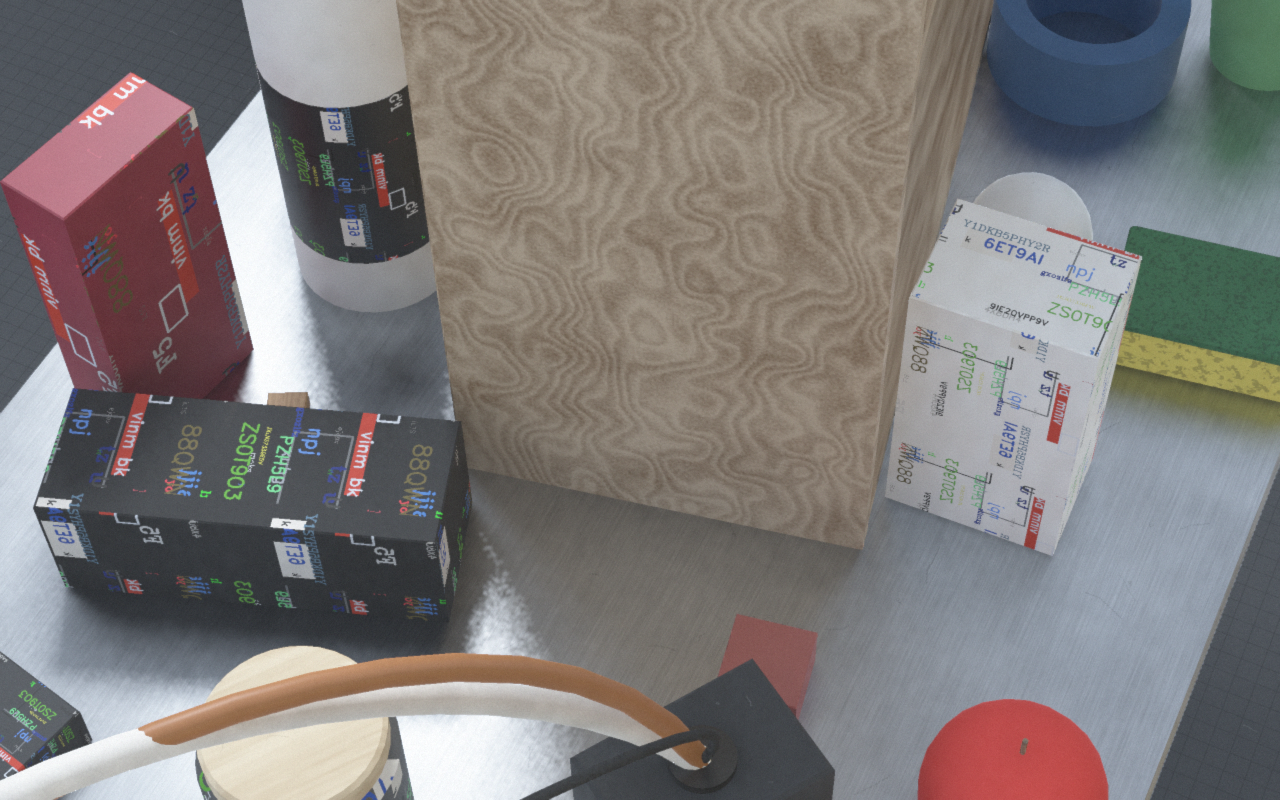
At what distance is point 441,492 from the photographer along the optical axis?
1.05 metres

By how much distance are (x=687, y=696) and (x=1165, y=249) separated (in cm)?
38.8

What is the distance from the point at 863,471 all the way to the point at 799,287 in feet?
0.42

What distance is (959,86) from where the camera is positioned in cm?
128.4

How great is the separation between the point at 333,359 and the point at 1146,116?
476 mm

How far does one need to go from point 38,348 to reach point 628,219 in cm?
114.4

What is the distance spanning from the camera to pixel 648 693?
1069 mm

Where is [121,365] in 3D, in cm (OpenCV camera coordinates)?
(-25.0, -1.7, 110.1)

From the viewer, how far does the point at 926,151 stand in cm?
125.5

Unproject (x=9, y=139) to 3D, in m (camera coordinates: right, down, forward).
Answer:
(-0.590, -0.244, 2.132)

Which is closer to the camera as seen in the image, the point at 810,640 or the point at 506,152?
the point at 506,152

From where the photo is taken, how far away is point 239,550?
41.85 inches

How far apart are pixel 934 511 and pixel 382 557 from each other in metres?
0.27

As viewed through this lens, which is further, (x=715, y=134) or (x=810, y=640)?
(x=810, y=640)

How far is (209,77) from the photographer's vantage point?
217.6cm

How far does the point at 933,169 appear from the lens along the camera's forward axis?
124.7 centimetres

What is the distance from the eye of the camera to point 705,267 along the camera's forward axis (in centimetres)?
97.5

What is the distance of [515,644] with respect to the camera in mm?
1086

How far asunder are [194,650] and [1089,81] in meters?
0.57

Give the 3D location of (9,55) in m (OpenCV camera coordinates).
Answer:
(-0.608, -0.332, 2.199)

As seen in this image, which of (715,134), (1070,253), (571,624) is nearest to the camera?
(715,134)

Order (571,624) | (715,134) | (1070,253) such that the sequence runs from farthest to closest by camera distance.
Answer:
(571,624)
(1070,253)
(715,134)

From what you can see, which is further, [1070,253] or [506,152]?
[1070,253]
